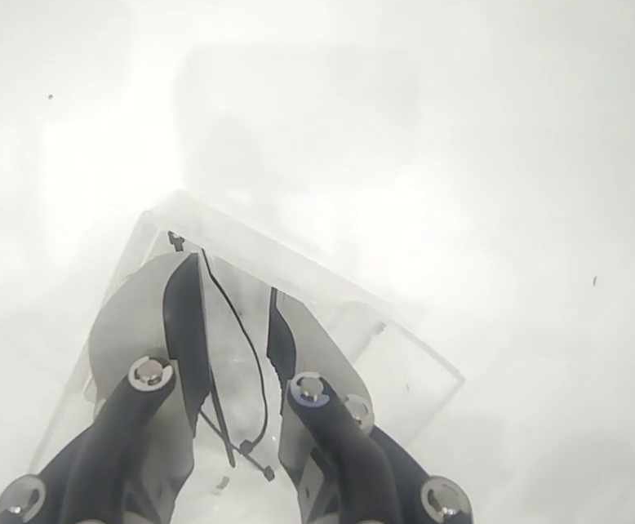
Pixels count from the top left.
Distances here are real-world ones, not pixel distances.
> distance point (x=182, y=324) and point (x=191, y=498)
Roughly 10.8 centimeters.
> distance point (x=525, y=306) and point (x=352, y=82)
Roughly 10.4 centimeters.
> distance point (x=166, y=135) and point (x=260, y=339)
Roughly 7.7 centimeters.
> Which of the two, point (x=352, y=82) or point (x=191, y=498), is further from the camera?
Point (x=191, y=498) is further away.
> Is point (x=182, y=324) set back farther from the camera than point (x=426, y=301)?
no
